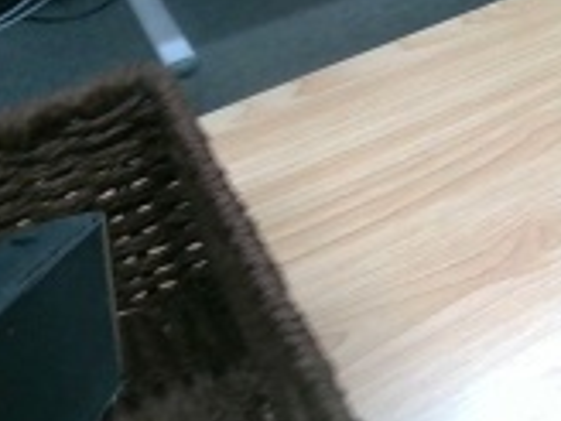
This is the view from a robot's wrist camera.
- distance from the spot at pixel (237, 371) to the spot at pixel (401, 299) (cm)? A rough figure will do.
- Just about 8 cm.
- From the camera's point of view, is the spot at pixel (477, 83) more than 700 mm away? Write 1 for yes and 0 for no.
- 0
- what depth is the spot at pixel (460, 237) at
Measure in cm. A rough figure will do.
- Maybe 34 cm.
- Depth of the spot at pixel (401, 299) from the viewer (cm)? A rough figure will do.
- The camera is 32 cm from the spot at pixel (401, 299).
